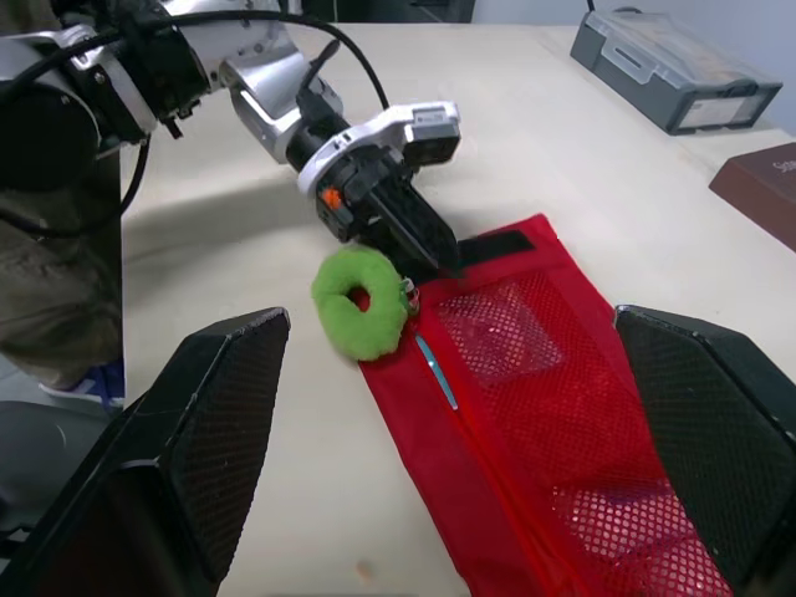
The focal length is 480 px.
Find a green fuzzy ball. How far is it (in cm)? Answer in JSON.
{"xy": [363, 335], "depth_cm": 29.6}
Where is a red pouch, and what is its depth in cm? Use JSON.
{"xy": [537, 473], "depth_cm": 26.4}
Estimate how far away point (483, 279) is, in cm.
34.8
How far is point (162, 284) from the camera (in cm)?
32.7
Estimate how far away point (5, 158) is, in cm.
24.5
